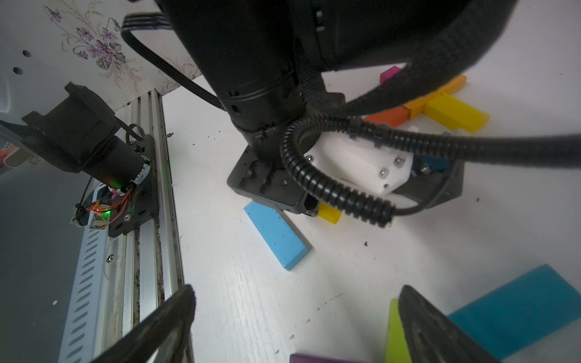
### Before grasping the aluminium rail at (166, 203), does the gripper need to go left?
Yes

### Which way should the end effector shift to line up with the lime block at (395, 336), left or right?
right

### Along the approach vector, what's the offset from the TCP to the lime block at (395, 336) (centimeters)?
2.4

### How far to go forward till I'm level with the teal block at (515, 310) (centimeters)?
2.8

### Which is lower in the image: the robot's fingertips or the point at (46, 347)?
The point at (46, 347)

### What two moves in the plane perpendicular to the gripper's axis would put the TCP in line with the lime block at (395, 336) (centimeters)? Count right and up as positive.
(7.5, -7.4)

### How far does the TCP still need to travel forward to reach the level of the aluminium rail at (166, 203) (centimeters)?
19.0

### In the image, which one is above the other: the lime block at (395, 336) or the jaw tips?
The jaw tips

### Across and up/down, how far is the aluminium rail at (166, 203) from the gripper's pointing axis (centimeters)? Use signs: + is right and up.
(-18.7, -7.5)

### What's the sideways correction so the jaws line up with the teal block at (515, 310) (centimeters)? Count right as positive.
15.5

